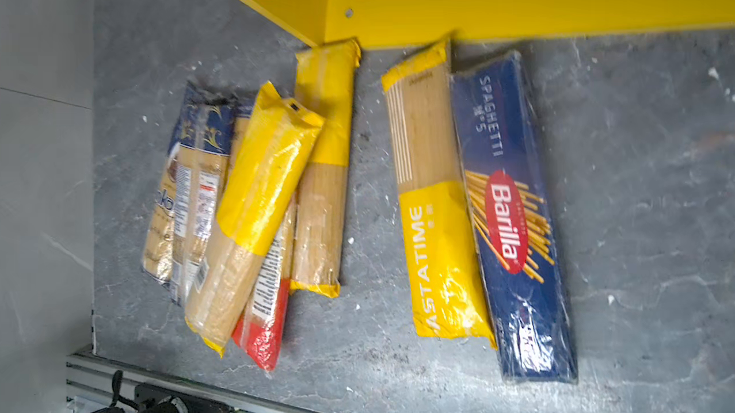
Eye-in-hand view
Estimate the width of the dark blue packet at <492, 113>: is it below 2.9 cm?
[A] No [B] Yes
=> A
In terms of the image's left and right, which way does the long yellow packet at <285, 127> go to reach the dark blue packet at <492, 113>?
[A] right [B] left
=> A
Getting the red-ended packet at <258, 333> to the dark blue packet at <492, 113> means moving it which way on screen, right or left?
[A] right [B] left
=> A
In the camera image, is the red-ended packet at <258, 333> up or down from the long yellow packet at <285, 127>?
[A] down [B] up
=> A
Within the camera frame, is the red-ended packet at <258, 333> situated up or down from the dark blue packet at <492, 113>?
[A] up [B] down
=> B
